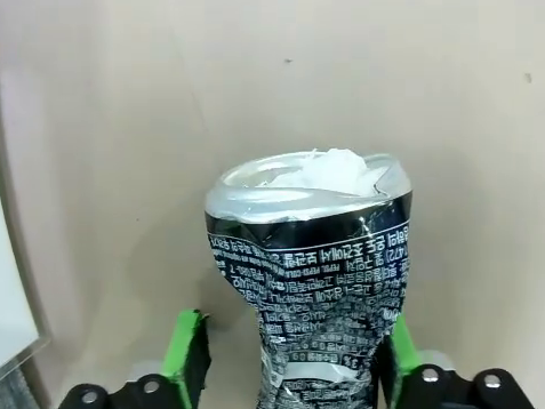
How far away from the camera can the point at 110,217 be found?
0.484 feet

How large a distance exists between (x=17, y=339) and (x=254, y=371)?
0.339 feet

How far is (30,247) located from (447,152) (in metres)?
0.167

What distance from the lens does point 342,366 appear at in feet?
0.352

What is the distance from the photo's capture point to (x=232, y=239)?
0.097m

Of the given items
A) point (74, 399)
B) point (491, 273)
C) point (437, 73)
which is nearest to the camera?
point (74, 399)

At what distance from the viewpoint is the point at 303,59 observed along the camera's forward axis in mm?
129

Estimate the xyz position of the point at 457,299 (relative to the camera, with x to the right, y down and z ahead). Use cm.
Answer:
(7.4, 3.8, 15.1)

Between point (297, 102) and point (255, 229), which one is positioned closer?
point (255, 229)

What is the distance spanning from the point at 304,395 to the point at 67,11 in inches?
5.97

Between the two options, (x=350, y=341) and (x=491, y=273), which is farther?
(x=491, y=273)

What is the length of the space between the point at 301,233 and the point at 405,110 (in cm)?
6.7

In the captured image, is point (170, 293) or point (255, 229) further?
point (170, 293)

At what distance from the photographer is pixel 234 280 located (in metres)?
0.100

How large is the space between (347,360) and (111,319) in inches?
4.10

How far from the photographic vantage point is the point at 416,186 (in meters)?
0.139

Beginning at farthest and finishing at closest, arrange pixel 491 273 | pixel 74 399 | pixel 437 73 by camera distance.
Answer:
pixel 491 273 → pixel 437 73 → pixel 74 399

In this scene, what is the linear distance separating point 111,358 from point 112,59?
0.411 ft

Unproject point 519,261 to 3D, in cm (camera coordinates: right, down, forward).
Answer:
(9.9, 2.2, 14.5)

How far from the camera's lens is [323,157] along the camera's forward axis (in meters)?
0.101

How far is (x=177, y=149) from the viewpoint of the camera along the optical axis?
0.139 meters

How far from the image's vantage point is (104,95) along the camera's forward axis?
0.134 m

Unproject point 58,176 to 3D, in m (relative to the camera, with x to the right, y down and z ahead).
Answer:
(-0.081, -0.011, 0.144)
